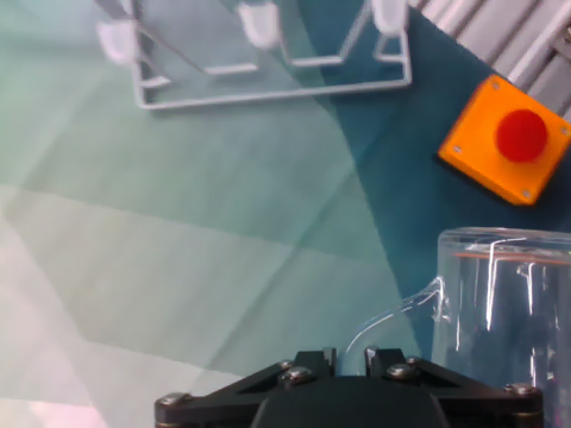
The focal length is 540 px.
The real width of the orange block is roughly 9 centimetres.
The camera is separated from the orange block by 44 centimetres.
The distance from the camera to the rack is 50 centimetres.
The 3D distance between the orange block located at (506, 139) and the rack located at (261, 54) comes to 23 centimetres.
